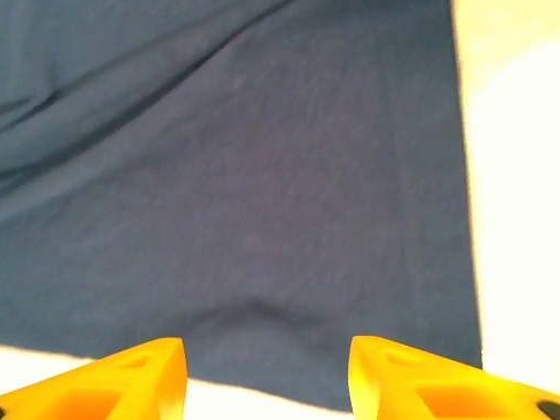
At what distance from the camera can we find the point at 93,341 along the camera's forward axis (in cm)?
26.3

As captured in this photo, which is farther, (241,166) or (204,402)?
(204,402)

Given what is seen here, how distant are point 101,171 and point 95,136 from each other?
19 mm

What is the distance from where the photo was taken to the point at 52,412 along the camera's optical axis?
66 millimetres

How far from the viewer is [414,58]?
16.9cm

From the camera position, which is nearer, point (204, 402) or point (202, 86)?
point (202, 86)

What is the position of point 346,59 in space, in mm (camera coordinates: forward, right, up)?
(177, 27, 62)

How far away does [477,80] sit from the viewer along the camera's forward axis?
6.46 inches

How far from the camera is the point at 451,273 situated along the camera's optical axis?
18.4 cm

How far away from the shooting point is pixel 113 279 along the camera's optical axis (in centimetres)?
24.7

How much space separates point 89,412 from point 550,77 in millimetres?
173

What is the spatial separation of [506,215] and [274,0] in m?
0.128

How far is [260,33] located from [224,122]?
42 millimetres

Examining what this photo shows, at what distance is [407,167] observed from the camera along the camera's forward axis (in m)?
0.180

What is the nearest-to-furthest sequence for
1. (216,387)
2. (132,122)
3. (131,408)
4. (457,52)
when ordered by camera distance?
(131,408)
(457,52)
(132,122)
(216,387)

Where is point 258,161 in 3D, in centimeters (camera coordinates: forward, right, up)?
(20.0, -1.0, 2.3)

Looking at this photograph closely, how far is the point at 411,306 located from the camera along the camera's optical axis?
7.60 inches

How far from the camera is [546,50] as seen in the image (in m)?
0.155

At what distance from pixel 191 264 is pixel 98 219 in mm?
62

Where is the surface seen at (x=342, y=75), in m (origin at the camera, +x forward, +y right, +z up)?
(0.179, 0.025, 0.055)

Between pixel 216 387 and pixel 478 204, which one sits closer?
pixel 478 204

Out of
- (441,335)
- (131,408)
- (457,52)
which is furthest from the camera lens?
(441,335)
